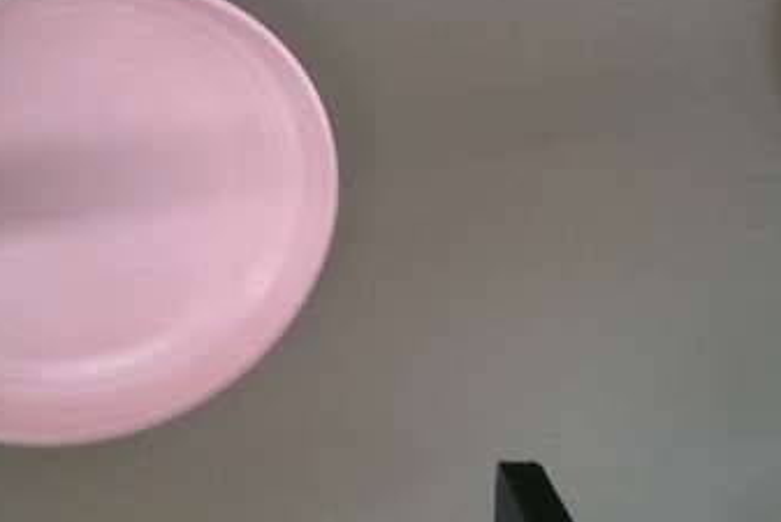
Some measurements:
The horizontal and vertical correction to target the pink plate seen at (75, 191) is 7.5 cm to the left and 2.6 cm up.
